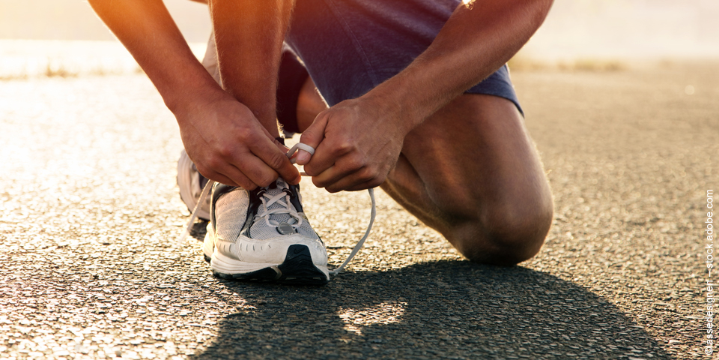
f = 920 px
Quick one: the spot at pixel [416, 175] nearer the lens than the spot at pixel [232, 136]?
Options: No | Yes
No
Tell me the distance from the viewpoint to the white running shoe at [264, 237].
Options: 69.6 centimetres | 102.0 centimetres
102.0 centimetres
How much distance separates the camera from the spot at pixel [201, 109]?
Options: 217.4 centimetres | 98.9 centimetres | 20.4 centimetres | 45.0 centimetres
98.9 centimetres
